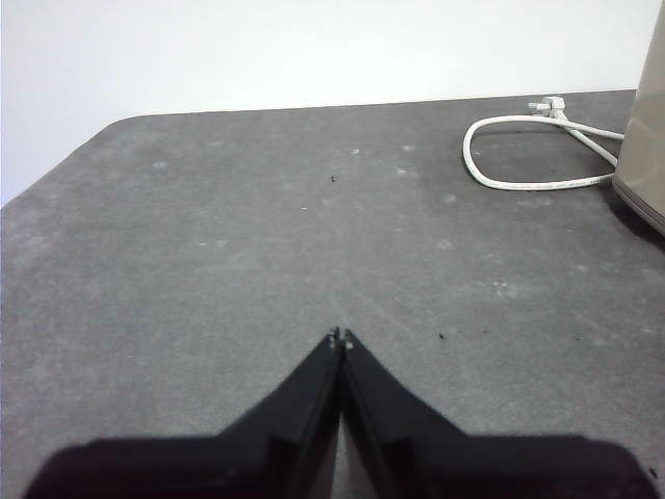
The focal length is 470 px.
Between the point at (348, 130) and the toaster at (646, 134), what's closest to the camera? toaster at (646, 134)
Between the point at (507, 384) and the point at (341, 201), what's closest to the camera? point at (507, 384)
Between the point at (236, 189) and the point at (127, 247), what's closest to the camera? point at (127, 247)
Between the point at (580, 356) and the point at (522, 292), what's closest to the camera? point at (580, 356)
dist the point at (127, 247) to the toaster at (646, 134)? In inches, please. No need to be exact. 17
